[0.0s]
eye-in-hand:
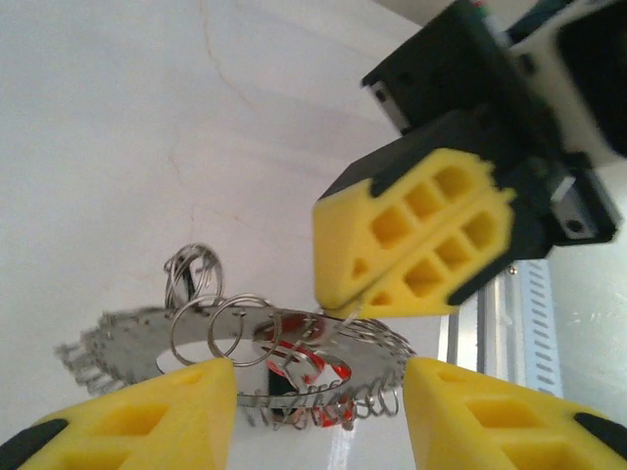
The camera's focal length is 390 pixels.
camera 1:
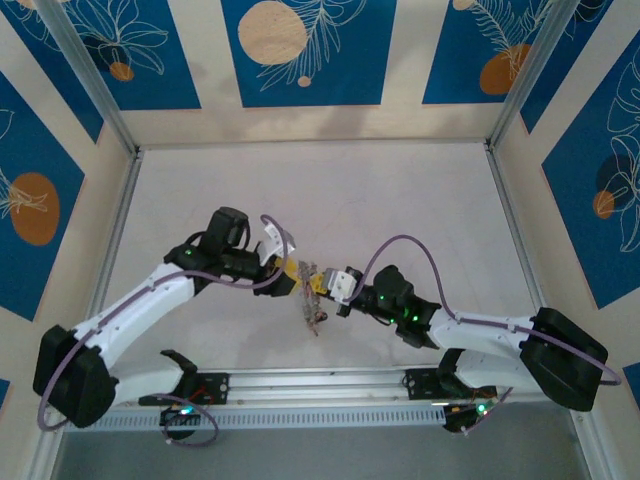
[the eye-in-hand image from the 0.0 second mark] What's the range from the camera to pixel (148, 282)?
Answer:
The camera is 0.27 m from pixel (148, 282).
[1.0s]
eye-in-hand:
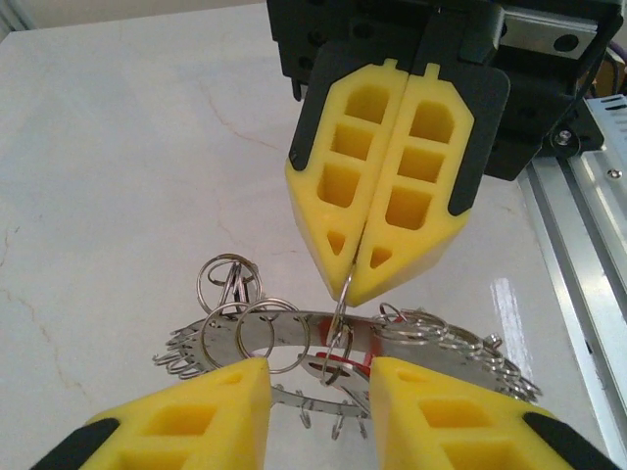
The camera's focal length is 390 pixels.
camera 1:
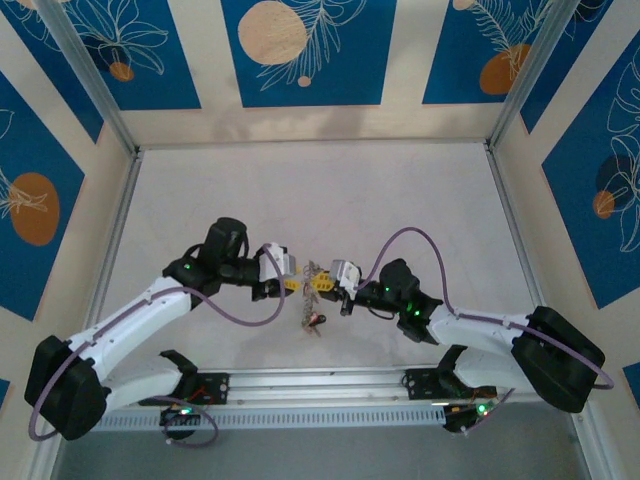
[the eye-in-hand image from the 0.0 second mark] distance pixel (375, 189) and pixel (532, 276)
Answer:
That's roughly 0.36 m.
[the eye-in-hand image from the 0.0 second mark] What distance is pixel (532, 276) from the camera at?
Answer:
About 0.40 m from the camera.
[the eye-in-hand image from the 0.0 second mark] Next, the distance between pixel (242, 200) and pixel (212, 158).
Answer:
0.05 m or so.
